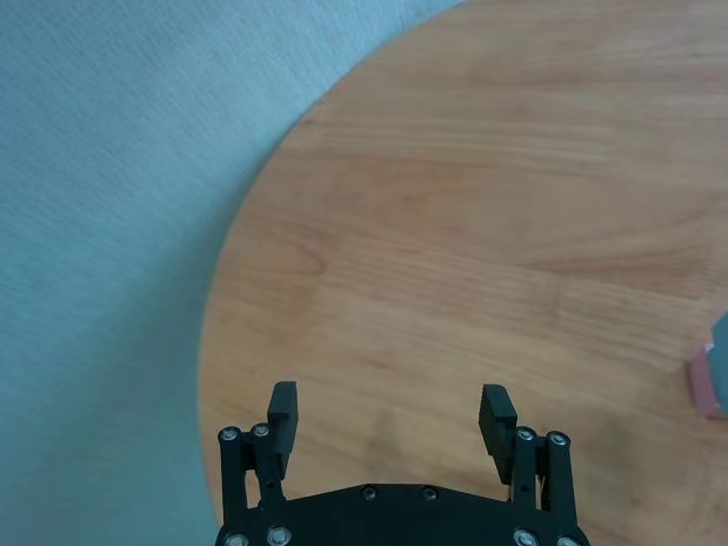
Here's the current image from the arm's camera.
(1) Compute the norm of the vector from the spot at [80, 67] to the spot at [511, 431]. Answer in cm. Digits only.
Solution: 35.4
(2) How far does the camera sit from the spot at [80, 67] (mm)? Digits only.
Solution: 317
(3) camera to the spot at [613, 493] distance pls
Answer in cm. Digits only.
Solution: 23.5
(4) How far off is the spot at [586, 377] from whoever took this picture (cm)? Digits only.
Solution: 26.3
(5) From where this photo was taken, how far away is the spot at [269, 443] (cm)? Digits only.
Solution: 14.1
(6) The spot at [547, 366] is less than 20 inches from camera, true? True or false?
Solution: True.
